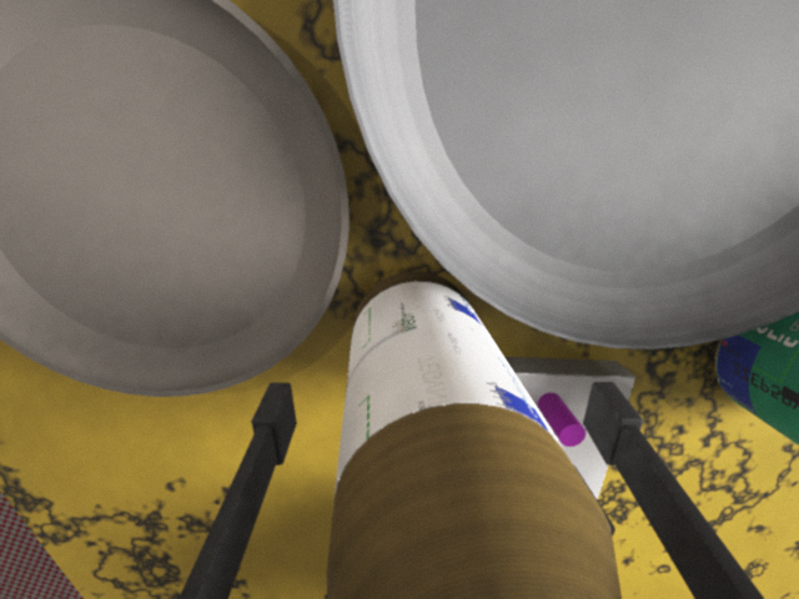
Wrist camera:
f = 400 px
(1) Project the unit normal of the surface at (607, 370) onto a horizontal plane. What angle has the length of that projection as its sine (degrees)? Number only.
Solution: 89
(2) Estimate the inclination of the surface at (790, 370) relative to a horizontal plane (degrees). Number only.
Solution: 90
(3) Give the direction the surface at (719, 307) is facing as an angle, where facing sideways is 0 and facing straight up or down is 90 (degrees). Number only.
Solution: 47
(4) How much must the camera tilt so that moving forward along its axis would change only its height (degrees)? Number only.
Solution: 20
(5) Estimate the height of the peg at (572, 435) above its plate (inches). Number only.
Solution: 1
